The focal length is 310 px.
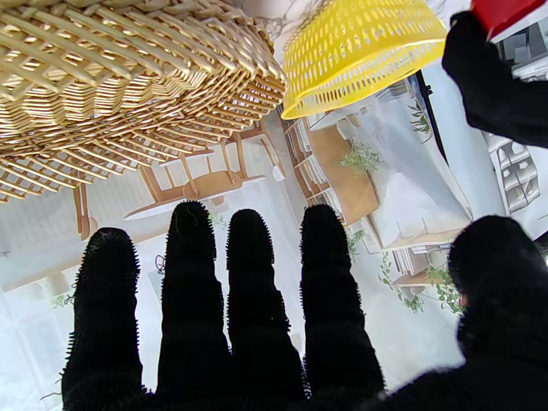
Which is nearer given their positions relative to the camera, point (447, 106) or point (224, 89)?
point (224, 89)

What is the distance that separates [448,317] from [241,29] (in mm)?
1304

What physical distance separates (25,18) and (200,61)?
7.3 cm

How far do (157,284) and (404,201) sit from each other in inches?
33.50

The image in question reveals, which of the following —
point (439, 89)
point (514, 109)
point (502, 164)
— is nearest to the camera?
point (514, 109)

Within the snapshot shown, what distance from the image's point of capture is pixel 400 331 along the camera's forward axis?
1.05 m

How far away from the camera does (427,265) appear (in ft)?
3.85

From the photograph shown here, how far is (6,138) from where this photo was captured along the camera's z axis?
263 mm

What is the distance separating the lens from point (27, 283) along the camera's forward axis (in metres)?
0.53

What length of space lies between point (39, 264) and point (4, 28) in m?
0.55

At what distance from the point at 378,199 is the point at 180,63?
1042mm

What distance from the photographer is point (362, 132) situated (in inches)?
43.98

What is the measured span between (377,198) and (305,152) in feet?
1.00

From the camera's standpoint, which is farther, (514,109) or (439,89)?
(439,89)

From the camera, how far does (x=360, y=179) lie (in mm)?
1120

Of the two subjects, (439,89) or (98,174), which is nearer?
(98,174)

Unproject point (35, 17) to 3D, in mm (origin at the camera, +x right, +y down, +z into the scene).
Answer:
(-100, -79, 127)

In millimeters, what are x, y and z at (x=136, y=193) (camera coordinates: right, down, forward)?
(-301, -25, 675)

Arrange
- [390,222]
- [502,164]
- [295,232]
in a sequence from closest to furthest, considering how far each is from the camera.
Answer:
[295,232], [390,222], [502,164]

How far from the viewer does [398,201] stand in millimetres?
1094

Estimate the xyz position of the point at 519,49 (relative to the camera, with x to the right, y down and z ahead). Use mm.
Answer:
(1614, -1022, 2084)

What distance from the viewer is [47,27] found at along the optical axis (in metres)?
0.13

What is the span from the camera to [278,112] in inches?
39.44
